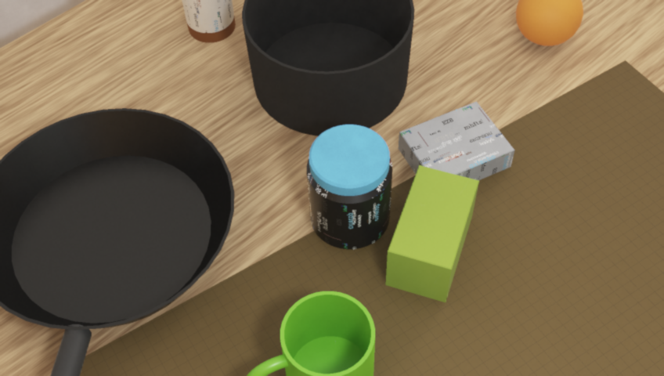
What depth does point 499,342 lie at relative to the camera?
73.5 centimetres

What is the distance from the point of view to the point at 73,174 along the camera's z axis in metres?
0.85

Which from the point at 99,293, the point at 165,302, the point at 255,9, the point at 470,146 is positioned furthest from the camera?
the point at 255,9

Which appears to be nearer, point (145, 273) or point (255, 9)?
point (145, 273)

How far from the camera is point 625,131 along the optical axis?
86.8 centimetres

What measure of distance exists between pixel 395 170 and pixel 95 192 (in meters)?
0.29

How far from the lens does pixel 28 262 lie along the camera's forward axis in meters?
0.79

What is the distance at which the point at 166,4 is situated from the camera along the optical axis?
3.262 feet

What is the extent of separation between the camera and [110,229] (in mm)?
808

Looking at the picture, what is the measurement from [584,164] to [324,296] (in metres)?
0.32

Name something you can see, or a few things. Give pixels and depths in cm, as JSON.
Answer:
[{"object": "pan", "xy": [108, 222], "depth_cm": 81.3}, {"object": "block", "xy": [431, 233], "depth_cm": 73.2}, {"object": "jar", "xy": [349, 186], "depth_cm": 71.4}, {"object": "box", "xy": [457, 144], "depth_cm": 82.7}]

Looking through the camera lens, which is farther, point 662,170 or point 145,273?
point 662,170

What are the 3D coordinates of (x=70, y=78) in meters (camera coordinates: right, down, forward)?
(-0.284, -0.118, 0.929)

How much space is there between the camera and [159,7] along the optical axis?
991 millimetres

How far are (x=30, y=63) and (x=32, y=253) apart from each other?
0.25 metres

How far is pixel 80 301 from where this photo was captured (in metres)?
0.76

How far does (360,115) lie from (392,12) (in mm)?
129

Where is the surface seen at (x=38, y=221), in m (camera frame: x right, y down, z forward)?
(-0.279, 0.032, 0.815)
